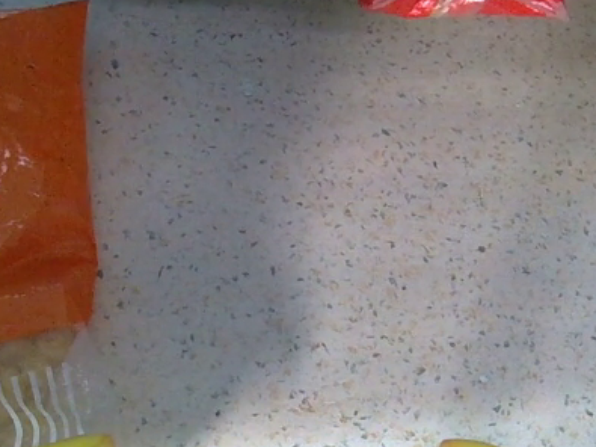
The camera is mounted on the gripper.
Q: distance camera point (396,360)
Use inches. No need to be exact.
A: Roughly 10 in.
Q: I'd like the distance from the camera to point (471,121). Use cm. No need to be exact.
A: 32 cm.
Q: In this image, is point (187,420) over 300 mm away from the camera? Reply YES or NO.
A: NO
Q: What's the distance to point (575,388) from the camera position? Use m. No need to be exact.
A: Its depth is about 0.27 m.
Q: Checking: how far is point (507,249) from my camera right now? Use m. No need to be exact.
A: Point (507,249) sits about 0.29 m away.
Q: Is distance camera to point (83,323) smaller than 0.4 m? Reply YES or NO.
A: YES
